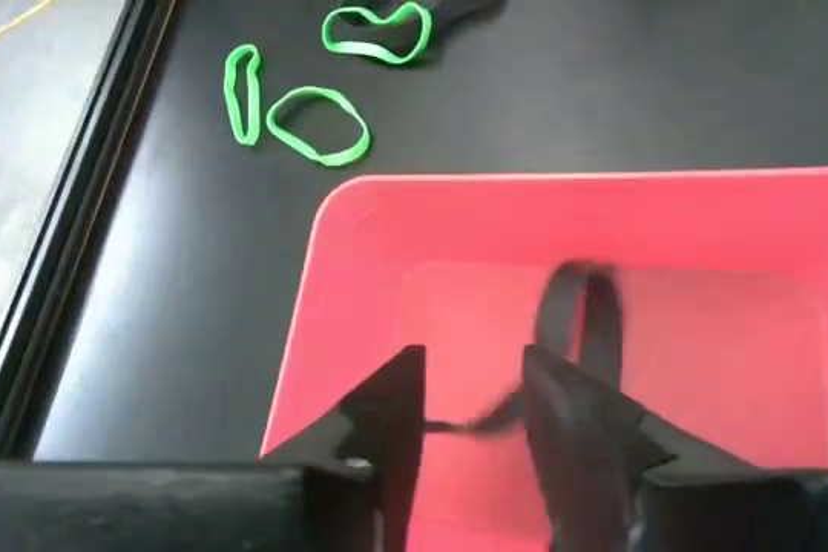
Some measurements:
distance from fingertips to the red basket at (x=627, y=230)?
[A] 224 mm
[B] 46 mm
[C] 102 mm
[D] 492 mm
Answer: C
